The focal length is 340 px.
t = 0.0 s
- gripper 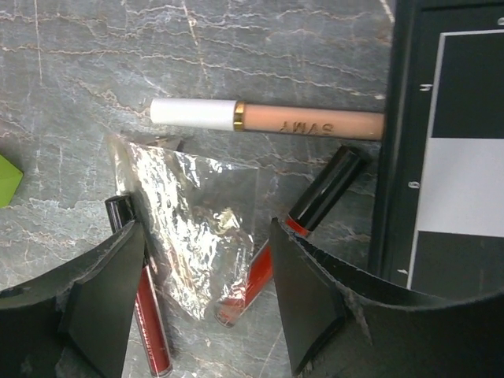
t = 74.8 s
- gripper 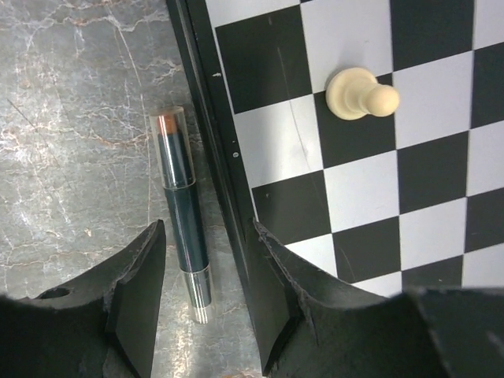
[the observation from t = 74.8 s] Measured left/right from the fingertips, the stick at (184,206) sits 1.1 centimetres to the left.
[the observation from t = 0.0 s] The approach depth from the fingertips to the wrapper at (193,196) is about 2.3 centimetres.
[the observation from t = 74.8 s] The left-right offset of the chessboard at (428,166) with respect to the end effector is 10.8 centimetres to the right.
